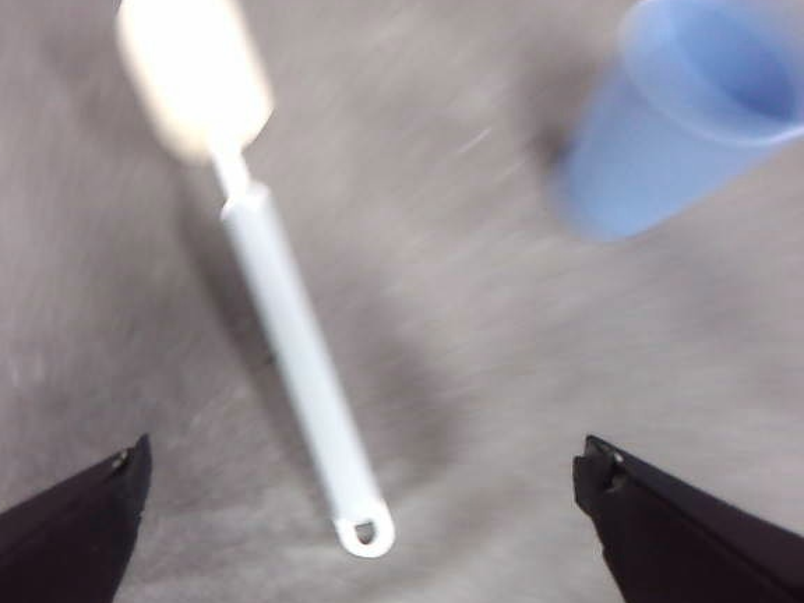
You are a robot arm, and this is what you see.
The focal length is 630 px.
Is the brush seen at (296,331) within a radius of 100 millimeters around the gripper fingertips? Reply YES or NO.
NO
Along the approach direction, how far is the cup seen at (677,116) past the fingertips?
The cup seen at (677,116) is 0.149 meters ahead.
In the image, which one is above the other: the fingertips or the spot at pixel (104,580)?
In the image, the fingertips are above the spot at pixel (104,580).
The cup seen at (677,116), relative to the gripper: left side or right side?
I'd say right.
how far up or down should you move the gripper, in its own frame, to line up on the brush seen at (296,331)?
Go 0.028 meters down.
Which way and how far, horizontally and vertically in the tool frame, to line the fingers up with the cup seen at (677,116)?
Move 0.122 meters right and 0.063 meters up.
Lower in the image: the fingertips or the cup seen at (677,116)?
The fingertips are lower in the image.
